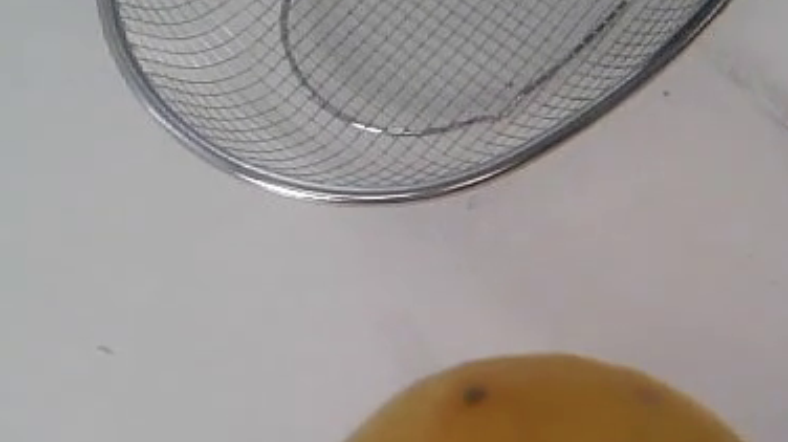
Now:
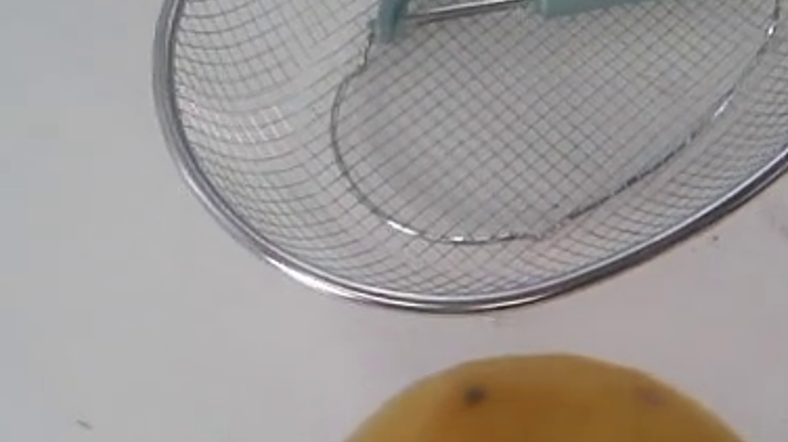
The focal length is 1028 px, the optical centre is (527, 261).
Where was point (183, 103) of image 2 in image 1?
[132, 36]
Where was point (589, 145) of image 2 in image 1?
[534, 19]
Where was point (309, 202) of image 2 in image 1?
[272, 115]
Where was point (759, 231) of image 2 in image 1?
[708, 78]
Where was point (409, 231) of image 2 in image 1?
[373, 130]
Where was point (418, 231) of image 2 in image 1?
[381, 128]
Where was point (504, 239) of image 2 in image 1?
[464, 124]
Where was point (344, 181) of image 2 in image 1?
[304, 89]
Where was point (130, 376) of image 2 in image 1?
[135, 301]
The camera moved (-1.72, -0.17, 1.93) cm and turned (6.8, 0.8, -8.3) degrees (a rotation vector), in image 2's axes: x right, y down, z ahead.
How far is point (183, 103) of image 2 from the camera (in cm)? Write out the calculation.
Same point in image 1: (132, 36)
Lens distortion: small
Without the rotation = (132, 36) rotated by (-6.8, -0.8, 8.3) degrees = (152, 106)
Parallax in x = 152 − 183 = -31 px
Pixels from centre = 152 − 527 = -375 px
Depth = (focal length × move right − pixels from centre × move ahead) ÷ parallax = (1028 × (-1.72) − (-375) × 1.93) ÷ (-31) = (-1768.16 − (-723.75)) ÷ (-31) = -1044.41 ÷ (-31) = 33.7 cm
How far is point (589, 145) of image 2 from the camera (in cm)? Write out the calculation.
Same point in image 1: (534, 19)
Lens distortion: small
Without the rotation = (534, 19) rotated by (-6.8, -0.8, 8.3) degrees = (545, 147)
Parallax in x = 545 − 589 = -44 px
Pixels from centre = 545 − 527 = 18 px
Depth = (focal length × move right − pixels from centre × move ahead) ÷ parallax = (1028 × (-1.72) − 18 × 1.93) ÷ (-44) = (-1768.16 − 34.74) ÷ (-44) = -1802.9 ÷ (-44) = 41.0 cm
